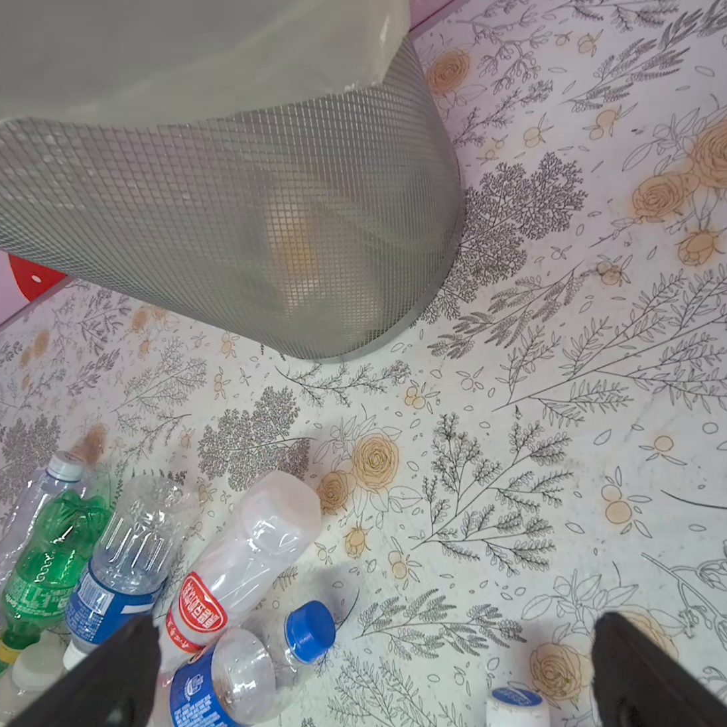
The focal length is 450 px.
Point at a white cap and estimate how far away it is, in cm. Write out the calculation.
Location: (518, 720)
Edge pixels: (485, 725), (550, 725)
Size in the image = 550 - 485 = 65 px
Physical size: about 3.0 cm
Distance = focal length * physical size / size in the image = 450 * 3.0 / 65 = 20.8 cm
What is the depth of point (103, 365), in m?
0.536
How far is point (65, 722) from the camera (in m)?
0.068
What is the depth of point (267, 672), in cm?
30.6
